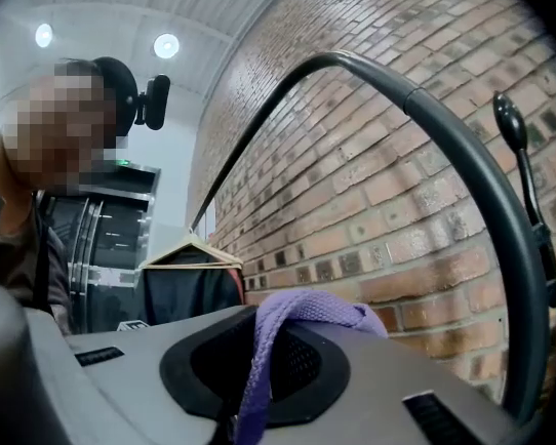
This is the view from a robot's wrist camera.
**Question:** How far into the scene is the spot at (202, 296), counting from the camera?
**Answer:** Around 0.556 m.

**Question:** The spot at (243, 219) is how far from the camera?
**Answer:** Around 0.722 m.

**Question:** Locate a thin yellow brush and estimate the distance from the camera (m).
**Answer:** I can't answer that: there isn't a thin yellow brush in the photo.

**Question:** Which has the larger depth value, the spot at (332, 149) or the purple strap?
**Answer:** The spot at (332, 149).

